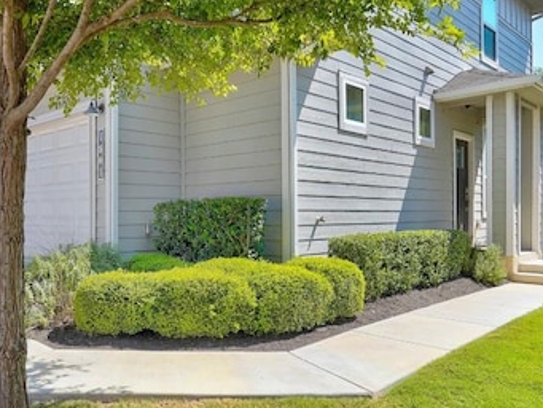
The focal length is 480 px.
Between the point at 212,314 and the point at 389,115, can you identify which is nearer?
the point at 212,314

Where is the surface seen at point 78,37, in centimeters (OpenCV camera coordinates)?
(-89, -76, 208)

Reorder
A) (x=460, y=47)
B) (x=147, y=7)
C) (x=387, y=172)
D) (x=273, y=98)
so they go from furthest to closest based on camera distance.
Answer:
(x=387, y=172) > (x=273, y=98) > (x=460, y=47) > (x=147, y=7)

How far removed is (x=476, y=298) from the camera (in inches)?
334

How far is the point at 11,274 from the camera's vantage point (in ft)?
6.75

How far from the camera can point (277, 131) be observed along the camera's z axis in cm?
776

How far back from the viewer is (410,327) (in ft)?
21.0

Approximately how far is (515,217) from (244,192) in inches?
217

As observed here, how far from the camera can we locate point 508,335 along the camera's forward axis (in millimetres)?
6101

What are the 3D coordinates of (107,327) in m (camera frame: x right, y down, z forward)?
(-1.86, 1.40, 5.15)

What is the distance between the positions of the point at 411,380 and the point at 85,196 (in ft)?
20.3

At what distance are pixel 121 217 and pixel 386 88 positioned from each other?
18.4ft

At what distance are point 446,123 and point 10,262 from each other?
11.1 m

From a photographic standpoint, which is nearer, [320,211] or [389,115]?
[320,211]

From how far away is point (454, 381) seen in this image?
14.6 ft

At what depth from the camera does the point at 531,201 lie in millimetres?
11269

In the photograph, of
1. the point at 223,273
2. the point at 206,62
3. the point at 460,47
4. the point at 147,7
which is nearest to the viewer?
the point at 147,7

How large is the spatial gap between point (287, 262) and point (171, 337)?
7.57 ft

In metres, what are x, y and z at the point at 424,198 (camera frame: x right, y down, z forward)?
(3.14, -0.11, 10.94)

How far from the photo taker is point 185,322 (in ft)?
17.1

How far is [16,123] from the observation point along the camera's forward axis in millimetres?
2066

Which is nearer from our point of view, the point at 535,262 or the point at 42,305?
the point at 42,305

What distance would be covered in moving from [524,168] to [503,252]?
2.19 metres
